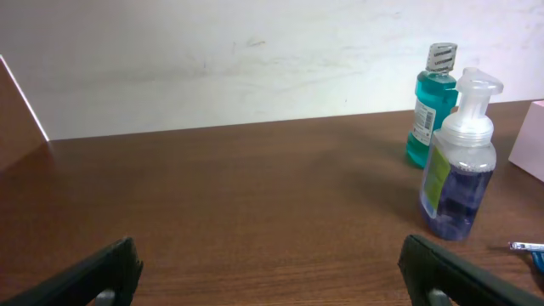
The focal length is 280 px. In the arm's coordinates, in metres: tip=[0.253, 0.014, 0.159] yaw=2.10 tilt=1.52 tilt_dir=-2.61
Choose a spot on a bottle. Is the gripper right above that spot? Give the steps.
Bottle: pixel (461, 161)
Spot straight below the gripper: below the picture
Error right in the picture ~ 0.177 m
Error up in the picture ~ 0.160 m
Picture right, in the arm's axes = (cos(yaw), sin(yaw)) = (cos(2.10), sin(2.10)) = (-0.505, 0.863)
Picture up, in the arm's axes = (-sin(yaw), cos(yaw)) = (-0.863, -0.505)
Move = error right * picture right + error up * picture up = 0.177 * (-0.505, 0.863) + 0.160 * (-0.863, -0.505) = (-0.227, 0.072) m
New position = tip + move = (0.253, 0.014) + (-0.227, 0.072) = (0.026, 0.086) m
Distance to move = sqrt((-0.227)**2 + 0.072**2) = 0.238 m
Lined up (within 0.02 m)? 0.238 >= 0.02, so no
